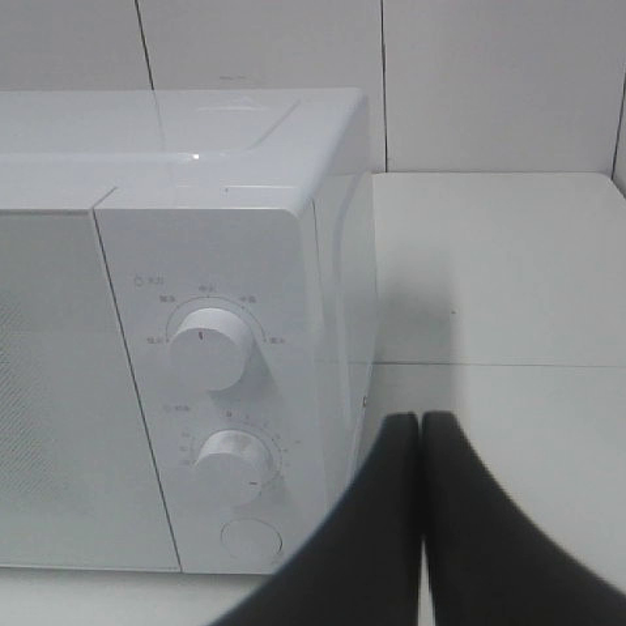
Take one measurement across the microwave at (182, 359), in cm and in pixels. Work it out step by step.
Actual size ~ 32.9 cm
Edges: (182, 92), (182, 571)
Size in pixels = 571 - 92 = 479 px
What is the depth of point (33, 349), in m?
0.322
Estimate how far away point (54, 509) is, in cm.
37.3
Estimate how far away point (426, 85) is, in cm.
93.1
